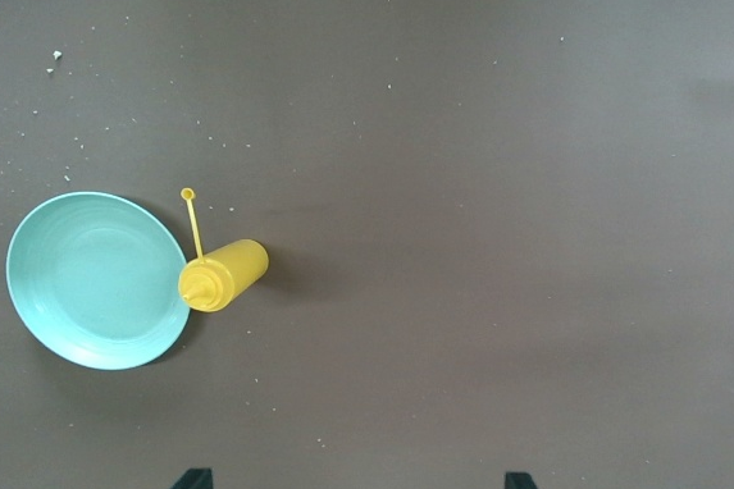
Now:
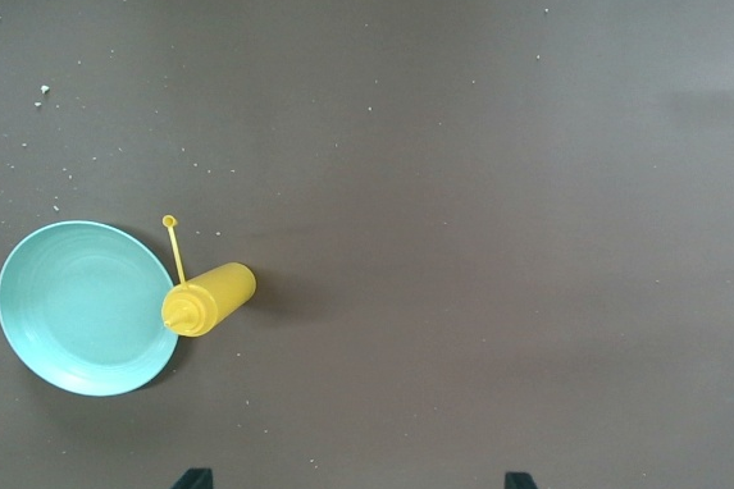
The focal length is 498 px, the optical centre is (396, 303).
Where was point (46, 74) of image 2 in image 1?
[59, 40]
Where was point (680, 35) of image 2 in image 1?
[707, 20]
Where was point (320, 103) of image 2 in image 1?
[339, 78]
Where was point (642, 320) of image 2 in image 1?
[653, 309]
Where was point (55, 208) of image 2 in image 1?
[66, 178]
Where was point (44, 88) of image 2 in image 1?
[56, 54]
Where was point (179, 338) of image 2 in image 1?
[191, 313]
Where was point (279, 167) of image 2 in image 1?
[296, 143]
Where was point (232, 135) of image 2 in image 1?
[248, 108]
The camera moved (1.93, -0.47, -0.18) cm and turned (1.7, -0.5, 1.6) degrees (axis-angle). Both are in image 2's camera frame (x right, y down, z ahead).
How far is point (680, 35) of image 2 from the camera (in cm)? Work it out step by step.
Match in image 1: (707, 20)
Lens distortion: small
With the camera's turn undone = (707, 20) rotated by (-1.7, 0.5, -1.6) degrees = (700, 29)
Disparity in x = 700 - 680 = 20 px
Pixels from centre = 700 - 396 = 304 px
Depth = (focal length * move right - pixels from centre * move ahead) / disparity = (498 * 1.93 - 304 * (-0.18)) / 20 = (961.14 - (-54.72)) / 20 = 1015.86 / 20 = 50.8 cm
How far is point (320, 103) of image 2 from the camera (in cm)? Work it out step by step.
Match in image 1: (339, 78)
Lens distortion: small
With the camera's turn undone = (339, 78) rotated by (-1.7, 0.5, -1.6) degrees = (338, 97)
Disparity in x = 338 - 320 = 18 px
Pixels from centre = 338 - 396 = -58 px
Depth = (focal length * move right - pixels from centre * move ahead) / disparity = (498 * 1.93 - (-58) * (-0.18)) / 18 = (961.14 - 10.44) / 18 = 950.7 / 18 = 52.8 cm
